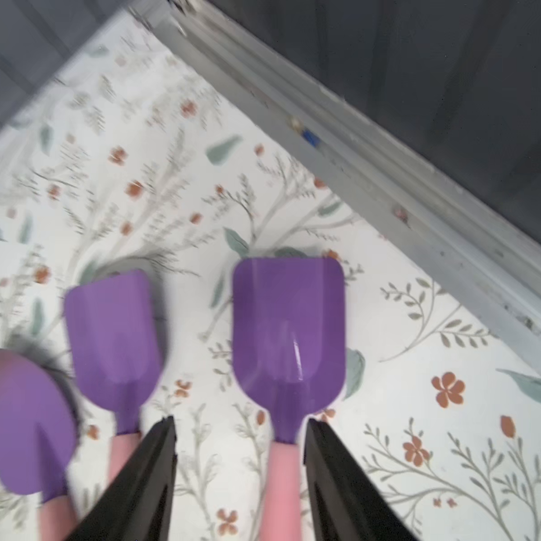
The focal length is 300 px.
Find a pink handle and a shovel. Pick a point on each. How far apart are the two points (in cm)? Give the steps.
Pink handle: pixel (282, 508), depth ≈ 16.2 cm
Shovel: pixel (29, 423), depth ≈ 22.5 cm
Gap across the image ≈ 18.0 cm
Depth gap = 22.5 - 16.2 = 6.3 cm
Total distance = √(gap across the image² + depth gap²) = √(18.0² + 6.3²) = 19.1 cm
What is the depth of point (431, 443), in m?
0.165
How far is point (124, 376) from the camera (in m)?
0.216
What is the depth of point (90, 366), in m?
0.220
